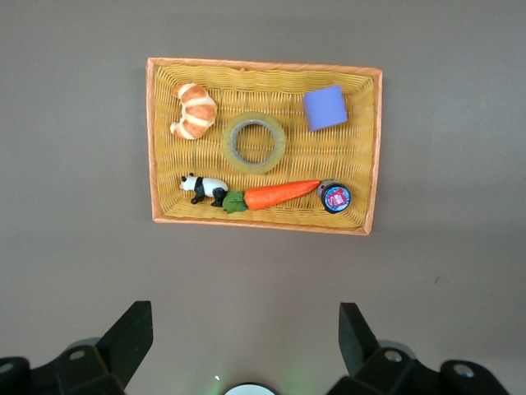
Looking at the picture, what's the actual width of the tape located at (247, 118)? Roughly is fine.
0.11m
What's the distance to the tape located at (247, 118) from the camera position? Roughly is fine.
0.56m
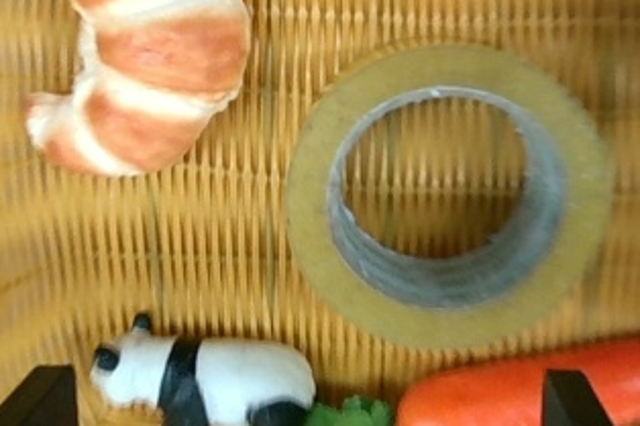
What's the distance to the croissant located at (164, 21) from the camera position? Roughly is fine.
0.27m
